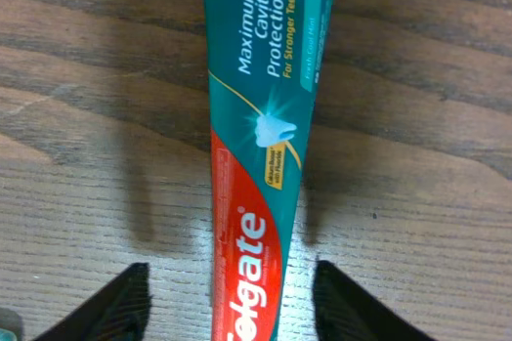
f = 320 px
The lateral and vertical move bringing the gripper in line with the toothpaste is 1 centimeter to the right and 7 centimeters up.
